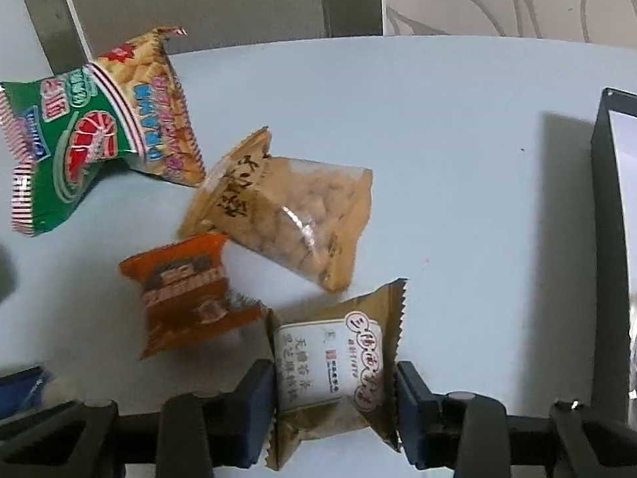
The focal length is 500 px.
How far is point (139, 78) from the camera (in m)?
0.252
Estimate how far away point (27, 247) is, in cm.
26.4
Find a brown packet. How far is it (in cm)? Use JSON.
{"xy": [300, 213], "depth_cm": 22.0}
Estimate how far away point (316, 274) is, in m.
0.225
